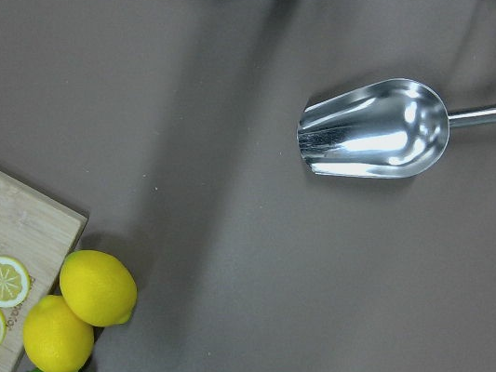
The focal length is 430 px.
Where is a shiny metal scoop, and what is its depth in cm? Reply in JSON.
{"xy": [384, 129], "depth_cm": 43.8}
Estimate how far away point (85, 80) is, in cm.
47.3
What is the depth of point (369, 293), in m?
0.477
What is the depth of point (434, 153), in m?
0.424
